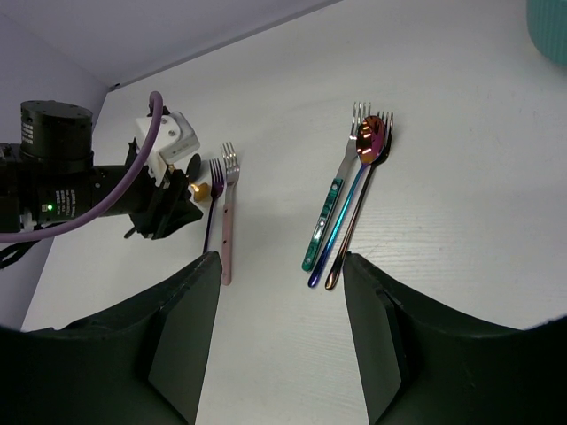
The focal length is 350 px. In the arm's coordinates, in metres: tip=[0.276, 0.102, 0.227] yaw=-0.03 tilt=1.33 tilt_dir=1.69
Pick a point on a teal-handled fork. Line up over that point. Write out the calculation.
Teal-handled fork: pixel (330, 207)
Going straight down, the gripper lands at: (409, 322)
Gap right in the picture ≈ -0.067 m
Gap up in the picture ≈ 0.131 m
Picture right, in the arm's axes = (cos(yaw), sin(yaw)) = (cos(-0.03), sin(-0.03)) = (1.000, -0.030)
Picture up, in the arm's axes = (-sin(yaw), cos(yaw)) = (0.030, 1.000)
Move = gap right · picture right + gap up · picture up = -0.067 · (1.000, -0.030) + 0.131 · (0.030, 1.000) = (-0.063, 0.133) m
New position = tip + move = (0.276, 0.102) + (-0.063, 0.133) = (0.213, 0.235) m
Distance to move = √((-0.063)² + 0.133²) = 0.147 m
Lined up before the move (within 0.02 m)? 0.147 ≥ 0.02, so no
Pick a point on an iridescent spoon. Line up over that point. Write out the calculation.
Iridescent spoon: pixel (372, 142)
Going straight down, the gripper lands at: (409, 322)
Gap right in the picture ≈ -0.007 m
Gap up in the picture ≈ 0.193 m
Picture right, in the arm's axes = (cos(yaw), sin(yaw)) = (cos(-0.03), sin(-0.03)) = (1.000, -0.030)
Picture up, in the arm's axes = (-sin(yaw), cos(yaw)) = (0.030, 1.000)
Move = gap right · picture right + gap up · picture up = -0.007 · (1.000, -0.030) + 0.193 · (0.030, 1.000) = (-0.001, 0.193) m
New position = tip + move = (0.276, 0.102) + (-0.001, 0.193) = (0.275, 0.295) m
Distance to move = √((-0.001)² + 0.193²) = 0.193 m
Lined up before the move (within 0.02 m)? 0.193 ≥ 0.02, so no
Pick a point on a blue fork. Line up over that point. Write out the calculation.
Blue fork: pixel (335, 233)
Going straight down, the gripper lands at: (409, 322)
Gap right in the picture ≈ -0.066 m
Gap up in the picture ≈ 0.100 m
Picture right, in the arm's axes = (cos(yaw), sin(yaw)) = (cos(-0.03), sin(-0.03)) = (1.000, -0.030)
Picture up, in the arm's axes = (-sin(yaw), cos(yaw)) = (0.030, 1.000)
Move = gap right · picture right + gap up · picture up = -0.066 · (1.000, -0.030) + 0.100 · (0.030, 1.000) = (-0.063, 0.102) m
New position = tip + move = (0.276, 0.102) + (-0.063, 0.102) = (0.213, 0.204) m
Distance to move = √((-0.063)² + 0.102²) = 0.120 m
Lined up before the move (within 0.02 m)? 0.120 ≥ 0.02, so no
